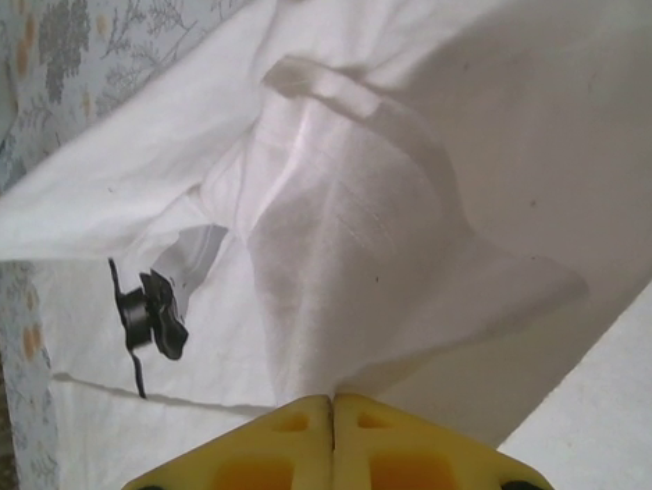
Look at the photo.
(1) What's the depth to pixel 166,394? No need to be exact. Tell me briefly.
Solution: From the viewpoint of this photo, pixel 166,394 is 0.35 m away.
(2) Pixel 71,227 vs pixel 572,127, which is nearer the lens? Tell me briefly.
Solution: Of pixel 71,227 and pixel 572,127, nearest the camera position is pixel 572,127.
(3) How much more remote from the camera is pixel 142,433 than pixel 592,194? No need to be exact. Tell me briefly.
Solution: Pixel 142,433 is farther from the camera than pixel 592,194 by 0.24 m.
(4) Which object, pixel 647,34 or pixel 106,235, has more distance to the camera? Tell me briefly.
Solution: In this photo, of pixel 647,34 and pixel 106,235, the more distant one is pixel 106,235.
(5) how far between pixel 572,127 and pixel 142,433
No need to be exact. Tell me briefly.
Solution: distance from pixel 572,127 to pixel 142,433 is roughly 0.34 m
